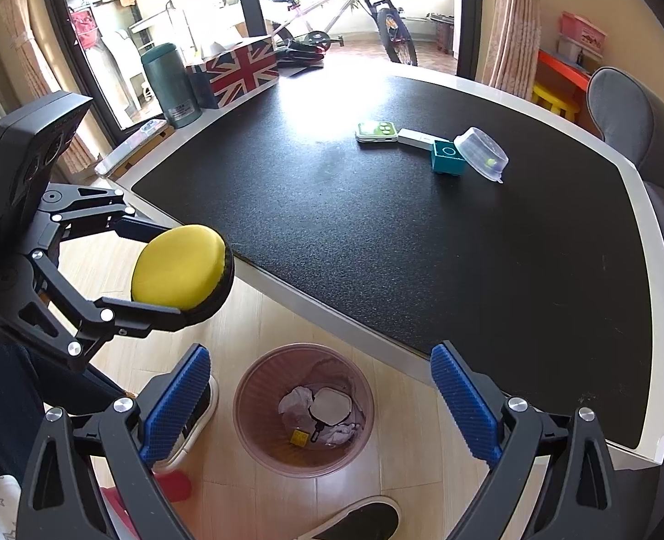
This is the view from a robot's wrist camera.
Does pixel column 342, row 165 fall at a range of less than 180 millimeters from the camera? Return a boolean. False
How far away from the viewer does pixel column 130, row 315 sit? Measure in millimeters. About 121 millimeters.
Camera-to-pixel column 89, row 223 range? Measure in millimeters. About 143 millimeters.
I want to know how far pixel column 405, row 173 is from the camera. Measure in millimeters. About 258 millimeters.
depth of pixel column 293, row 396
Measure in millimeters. About 551 millimeters.
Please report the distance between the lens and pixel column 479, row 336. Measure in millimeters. About 167 millimeters.
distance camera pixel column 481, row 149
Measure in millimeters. About 219 millimeters.
